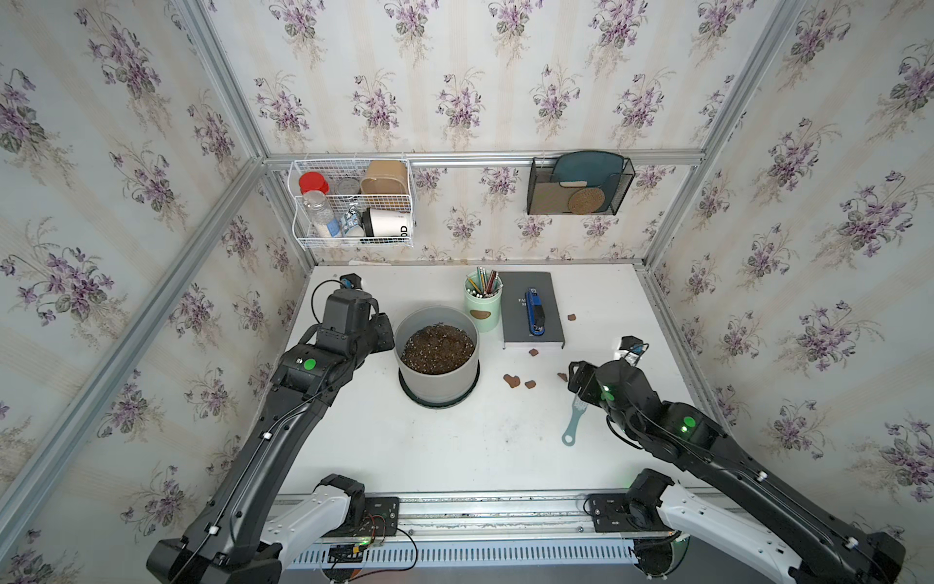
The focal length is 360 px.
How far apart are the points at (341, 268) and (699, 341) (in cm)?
116.2
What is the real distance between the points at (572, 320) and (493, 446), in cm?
44.2
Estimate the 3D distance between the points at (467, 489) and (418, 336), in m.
0.37
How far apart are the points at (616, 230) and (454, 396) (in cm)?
77.1
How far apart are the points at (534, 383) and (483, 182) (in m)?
0.59
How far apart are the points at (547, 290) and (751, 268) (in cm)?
50.8
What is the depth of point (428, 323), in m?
0.94
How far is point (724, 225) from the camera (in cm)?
94.8
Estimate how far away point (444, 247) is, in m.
1.23
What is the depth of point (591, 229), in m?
1.19
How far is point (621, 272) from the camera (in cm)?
121.3
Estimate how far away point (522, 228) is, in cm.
118.6
